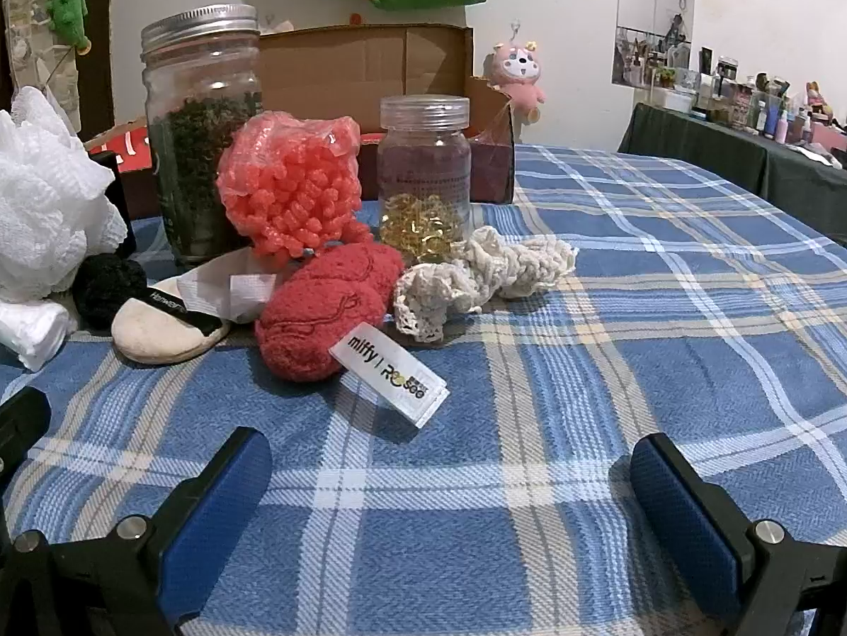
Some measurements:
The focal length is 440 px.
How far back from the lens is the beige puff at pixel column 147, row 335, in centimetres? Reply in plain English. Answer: In camera coordinates, the beige puff at pixel column 147, row 335 has a depth of 13.1 centimetres.
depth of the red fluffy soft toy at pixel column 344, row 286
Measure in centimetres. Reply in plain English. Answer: Relative to the camera, the red fluffy soft toy at pixel column 344, row 286 sits at a depth of 12.9 centimetres.
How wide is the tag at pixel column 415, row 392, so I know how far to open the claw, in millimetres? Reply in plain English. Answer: From the image, the width of the tag at pixel column 415, row 392 is estimated at 13 millimetres.
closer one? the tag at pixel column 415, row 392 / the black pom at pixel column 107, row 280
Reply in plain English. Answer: In this photo, of the tag at pixel column 415, row 392 and the black pom at pixel column 107, row 280, the one closer to the camera is the tag.
